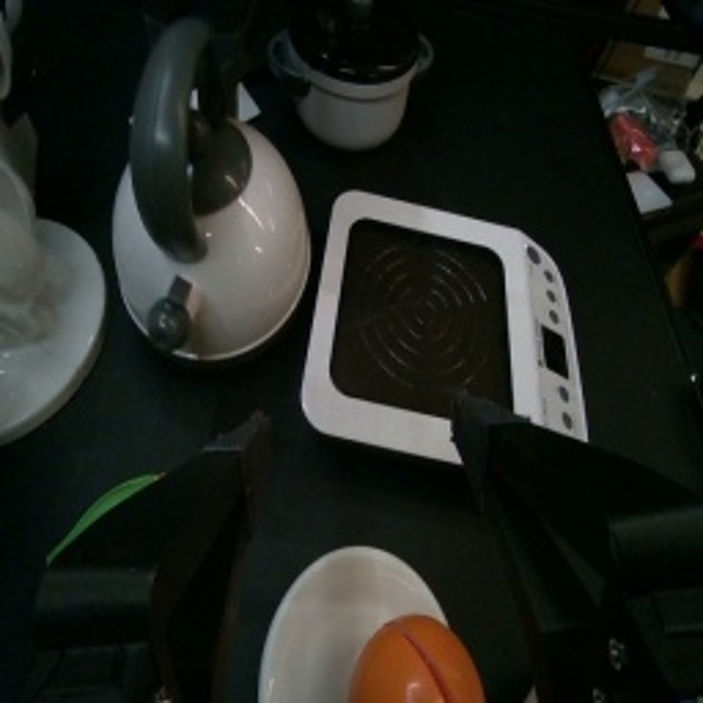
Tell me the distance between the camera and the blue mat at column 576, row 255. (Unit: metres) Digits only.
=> Not found
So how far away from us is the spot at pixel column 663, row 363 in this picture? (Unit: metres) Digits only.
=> 0.339
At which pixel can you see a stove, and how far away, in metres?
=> column 440, row 319, 0.291 m
